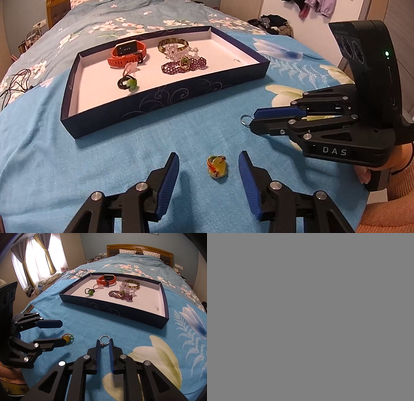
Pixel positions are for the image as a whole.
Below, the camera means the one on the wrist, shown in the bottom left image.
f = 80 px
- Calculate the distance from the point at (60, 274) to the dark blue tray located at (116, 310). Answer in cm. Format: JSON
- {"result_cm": 246.1}
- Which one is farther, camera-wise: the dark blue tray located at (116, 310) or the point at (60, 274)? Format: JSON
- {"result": "point at (60, 274)"}
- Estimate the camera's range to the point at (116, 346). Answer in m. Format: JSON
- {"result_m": 0.124}
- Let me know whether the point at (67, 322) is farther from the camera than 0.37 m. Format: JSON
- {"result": false}
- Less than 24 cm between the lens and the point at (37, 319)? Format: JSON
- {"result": true}
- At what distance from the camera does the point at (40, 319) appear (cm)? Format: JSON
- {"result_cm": 12.5}
